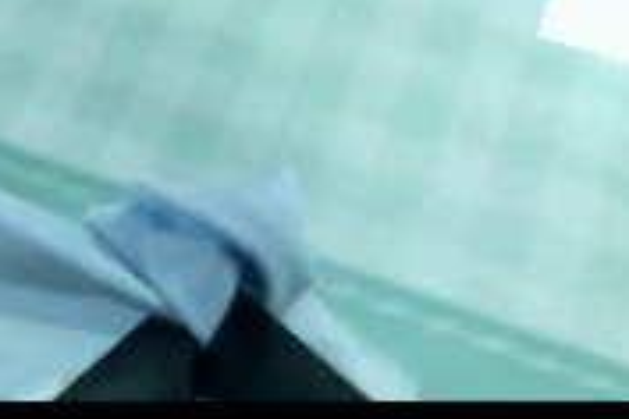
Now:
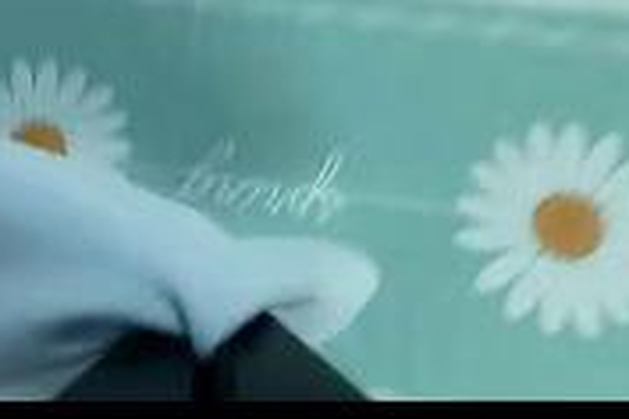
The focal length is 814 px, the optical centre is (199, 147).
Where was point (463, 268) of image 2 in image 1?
out of view
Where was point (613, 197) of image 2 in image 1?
out of view
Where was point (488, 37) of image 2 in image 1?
[460, 344]
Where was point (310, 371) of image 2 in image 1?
on the gripper
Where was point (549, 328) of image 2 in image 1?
out of view
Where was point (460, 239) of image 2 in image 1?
out of view
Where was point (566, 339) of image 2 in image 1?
out of view
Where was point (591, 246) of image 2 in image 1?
out of view
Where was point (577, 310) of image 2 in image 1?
out of view
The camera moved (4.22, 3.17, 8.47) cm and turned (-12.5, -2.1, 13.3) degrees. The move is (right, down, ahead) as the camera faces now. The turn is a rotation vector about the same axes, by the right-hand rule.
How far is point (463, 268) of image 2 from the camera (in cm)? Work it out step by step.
Same point in image 1: out of view, so can't triangulate
Depth ≈ 47.4 cm
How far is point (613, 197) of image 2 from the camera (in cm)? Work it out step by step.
Same point in image 1: out of view, so can't triangulate
Depth ≈ 46.4 cm
